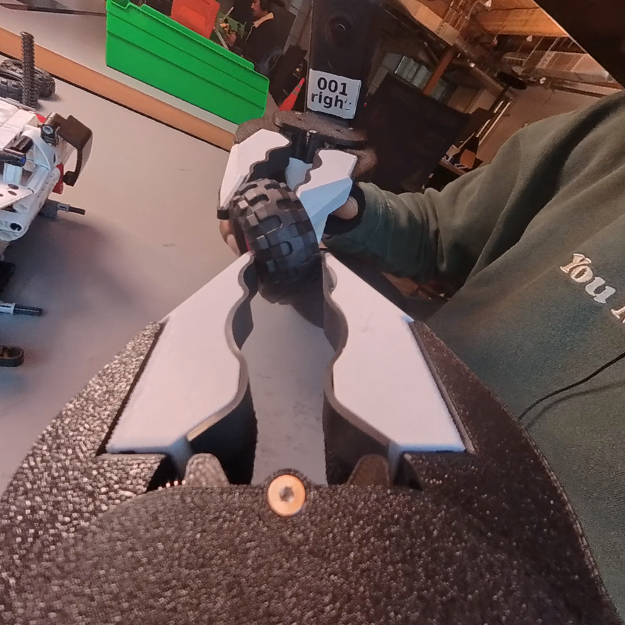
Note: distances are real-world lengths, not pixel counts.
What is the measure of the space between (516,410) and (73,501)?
268 mm

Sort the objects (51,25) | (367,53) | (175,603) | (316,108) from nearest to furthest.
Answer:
(175,603), (367,53), (316,108), (51,25)

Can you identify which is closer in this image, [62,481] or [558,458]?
[62,481]

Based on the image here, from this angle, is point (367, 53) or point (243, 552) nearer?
point (243, 552)

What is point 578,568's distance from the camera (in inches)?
2.09

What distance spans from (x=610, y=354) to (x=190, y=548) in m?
0.267

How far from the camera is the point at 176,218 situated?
342 mm

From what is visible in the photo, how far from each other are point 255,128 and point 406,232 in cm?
22.0

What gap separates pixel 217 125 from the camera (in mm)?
558

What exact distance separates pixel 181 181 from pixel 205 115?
0.256 meters

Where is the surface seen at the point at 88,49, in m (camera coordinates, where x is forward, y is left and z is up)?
(0.537, 0.414, 0.486)

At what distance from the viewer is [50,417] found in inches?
6.28

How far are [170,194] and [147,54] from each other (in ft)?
1.161

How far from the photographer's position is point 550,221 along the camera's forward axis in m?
0.287

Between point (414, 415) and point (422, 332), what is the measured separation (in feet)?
0.096

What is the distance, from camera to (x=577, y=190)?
0.291 meters

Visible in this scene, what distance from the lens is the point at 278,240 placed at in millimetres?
122

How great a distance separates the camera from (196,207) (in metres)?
0.379

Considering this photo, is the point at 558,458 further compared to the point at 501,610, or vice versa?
the point at 558,458

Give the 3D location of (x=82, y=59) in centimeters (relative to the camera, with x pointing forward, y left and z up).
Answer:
(47.9, 37.8, 41.7)

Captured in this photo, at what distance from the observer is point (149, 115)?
0.521 m

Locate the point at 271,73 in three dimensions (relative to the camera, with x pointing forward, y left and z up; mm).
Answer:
(3131, 432, 2485)

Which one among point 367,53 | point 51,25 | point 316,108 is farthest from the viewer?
point 51,25
